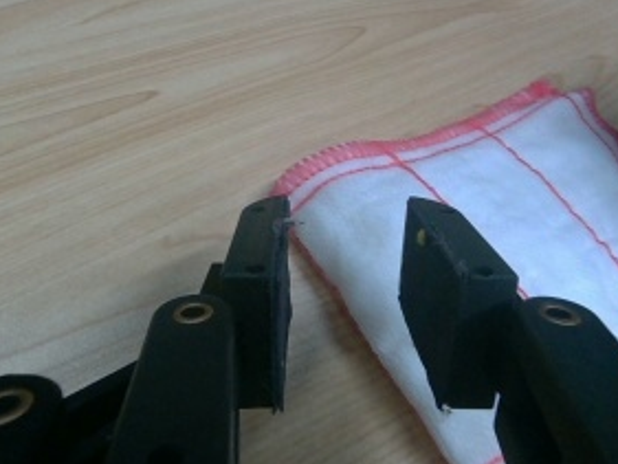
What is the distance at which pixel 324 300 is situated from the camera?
5.27 inches

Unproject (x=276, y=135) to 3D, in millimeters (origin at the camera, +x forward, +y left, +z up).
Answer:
(165, 11, 34)

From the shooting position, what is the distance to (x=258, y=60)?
0.610ft

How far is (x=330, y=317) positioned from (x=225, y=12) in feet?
0.46

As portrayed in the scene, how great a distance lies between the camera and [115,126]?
0.15m

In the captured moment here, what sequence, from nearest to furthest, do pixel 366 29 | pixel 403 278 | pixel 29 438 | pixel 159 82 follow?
pixel 29 438
pixel 403 278
pixel 159 82
pixel 366 29

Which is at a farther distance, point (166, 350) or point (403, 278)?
point (403, 278)

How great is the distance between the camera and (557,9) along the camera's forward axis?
0.25 meters

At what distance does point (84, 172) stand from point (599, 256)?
15.9 centimetres

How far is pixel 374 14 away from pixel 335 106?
0.07 metres

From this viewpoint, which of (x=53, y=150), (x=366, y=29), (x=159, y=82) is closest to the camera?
(x=53, y=150)

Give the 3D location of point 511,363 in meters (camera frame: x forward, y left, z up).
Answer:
(0.071, -0.030, -0.019)

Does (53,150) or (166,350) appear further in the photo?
(53,150)

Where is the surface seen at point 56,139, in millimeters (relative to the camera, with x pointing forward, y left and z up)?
(148, 79, 29)

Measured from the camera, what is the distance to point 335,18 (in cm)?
21.1

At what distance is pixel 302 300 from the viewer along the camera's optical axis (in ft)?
0.43

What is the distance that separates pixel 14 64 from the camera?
0.16 m

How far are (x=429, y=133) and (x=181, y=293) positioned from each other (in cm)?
10.3

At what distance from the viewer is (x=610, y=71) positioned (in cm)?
22.7

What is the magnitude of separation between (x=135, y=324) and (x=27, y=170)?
6.1 cm

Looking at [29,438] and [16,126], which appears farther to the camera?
[16,126]

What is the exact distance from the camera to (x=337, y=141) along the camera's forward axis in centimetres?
16.9

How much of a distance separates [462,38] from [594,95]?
64 mm
